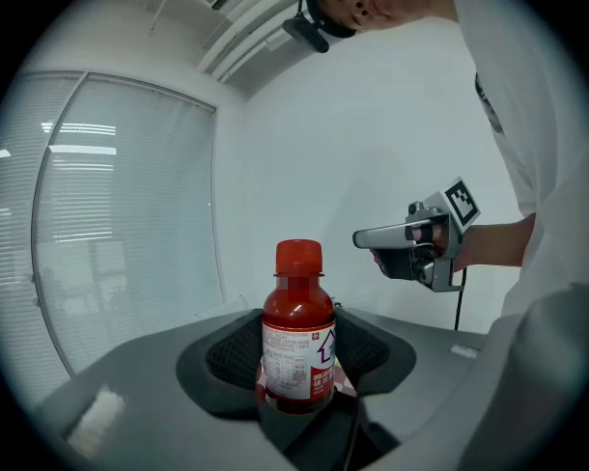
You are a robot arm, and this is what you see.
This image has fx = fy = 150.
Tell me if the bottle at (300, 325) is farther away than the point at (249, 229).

No.

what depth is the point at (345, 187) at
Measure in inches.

26.6 inches.

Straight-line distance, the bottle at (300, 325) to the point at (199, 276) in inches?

38.5 inches.

